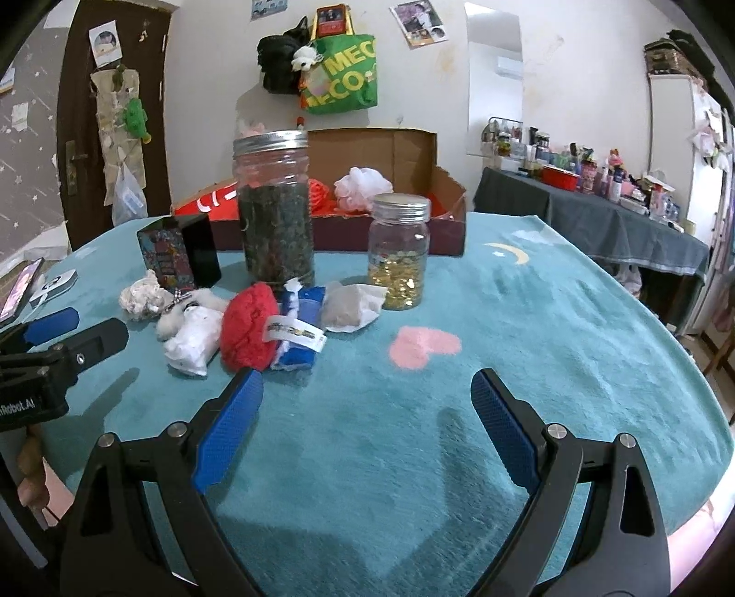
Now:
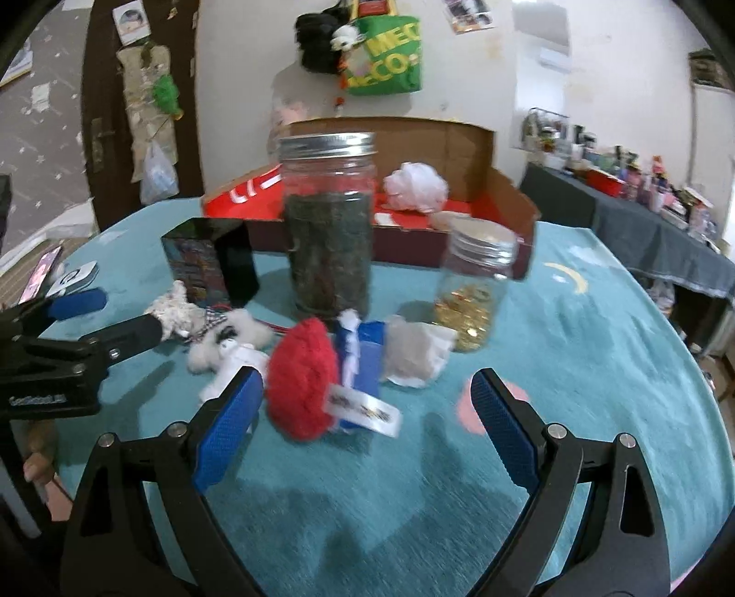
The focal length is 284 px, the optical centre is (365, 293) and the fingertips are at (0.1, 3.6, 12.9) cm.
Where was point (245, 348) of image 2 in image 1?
[205, 308]
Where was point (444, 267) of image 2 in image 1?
[371, 234]
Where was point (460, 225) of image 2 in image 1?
[382, 198]
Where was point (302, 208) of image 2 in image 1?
[251, 193]
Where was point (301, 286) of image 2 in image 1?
[253, 263]
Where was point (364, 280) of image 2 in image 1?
[305, 253]
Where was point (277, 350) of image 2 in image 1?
[229, 306]
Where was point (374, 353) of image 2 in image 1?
[313, 307]
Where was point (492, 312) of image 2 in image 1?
[421, 274]
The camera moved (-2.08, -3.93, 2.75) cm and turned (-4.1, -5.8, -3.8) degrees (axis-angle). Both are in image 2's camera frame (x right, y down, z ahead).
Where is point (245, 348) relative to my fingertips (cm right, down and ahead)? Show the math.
Match in image 1: (205, 308)
Lens distortion: large, but it mostly cancels out here
Without the rotation = (205, 308) rotated by (4.1, 5.8, 3.8) degrees = (241, 278)
Disparity in y = 278 - 348 = -70 px
Pixels from centre = 278 - 293 = -15 px
Depth = (focal length * move down - pixels from centre * move ahead) / disparity = (284 * (-3.93) - (-15) * 2.75) / (-70) = (-1116.12 - (-41.25)) / (-70) = -1074.87 / (-70) = 15.4 cm
Right of the camera: about -7.0 cm
Down from the camera: about 3.2 cm
Offset = (right, down, depth) - fingertips = (-7.0, 3.2, 15.4) - (0.1, 3.6, 12.9) = (-7.1, -0.4, 2.5) cm
Between the fingers? no
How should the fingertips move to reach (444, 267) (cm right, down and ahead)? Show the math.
Match in image 1: (371, 234)
Lens distortion: small
Without the rotation = (371, 234) rotated by (4.1, 5.8, 3.8) degrees = (405, 213)
Disparity in y = 213 - 267 = -54 px
Pixels from centre = 213 - 293 = -80 px
Depth = (focal length * move down - pixels from centre * move ahead) / disparity = (284 * (-3.93) - (-80) * 2.75) / (-54) = (-1116.12 - (-220)) / (-54) = -896.12 / (-54) = 16.6 cm
Right of the camera: about 4.8 cm
Down from the camera: about -1.6 cm
Offset = (right, down, depth) - fingertips = (4.8, -1.6, 16.6) - (0.1, 3.6, 12.9) = (4.7, -5.2, 3.7) cm
Between the fingers? no
